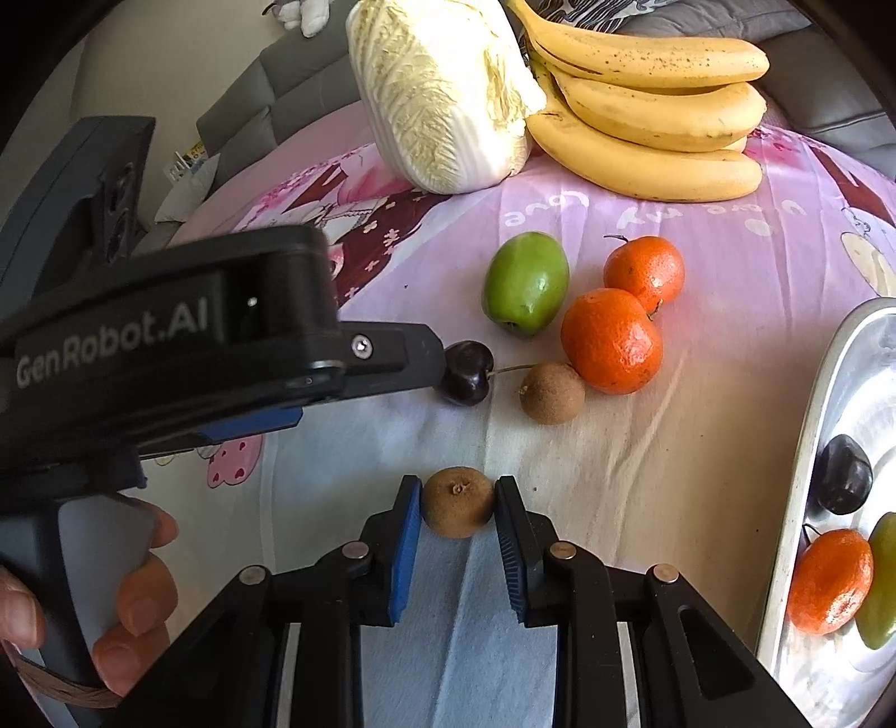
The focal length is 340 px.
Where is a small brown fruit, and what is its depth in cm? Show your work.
Pixel: (457, 503)
Edges: (458, 466), (458, 539)
Apparent span = 539 − 466 = 73 px
Physical span ≈ 2.5 cm
Depth = focal length × physical span ÷ apparent span = 340 × 2.5 ÷ 73 = 11.6 cm
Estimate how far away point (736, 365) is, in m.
0.10
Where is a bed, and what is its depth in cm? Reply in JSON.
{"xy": [643, 447], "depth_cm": 11.1}
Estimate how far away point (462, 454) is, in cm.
13.7
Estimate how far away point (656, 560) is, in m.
0.09
